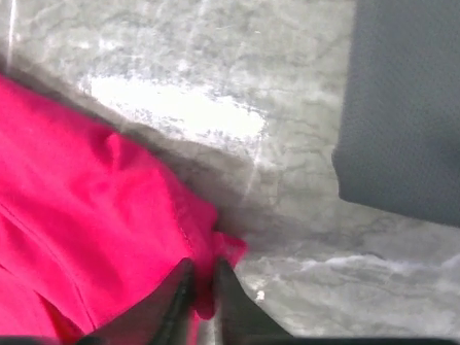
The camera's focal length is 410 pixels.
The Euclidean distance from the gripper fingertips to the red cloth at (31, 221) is 97 mm.
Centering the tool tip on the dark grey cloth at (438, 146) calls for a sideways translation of 68 mm to the right.
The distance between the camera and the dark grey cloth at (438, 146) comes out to 114 mm.
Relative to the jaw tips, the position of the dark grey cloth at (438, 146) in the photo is higher.
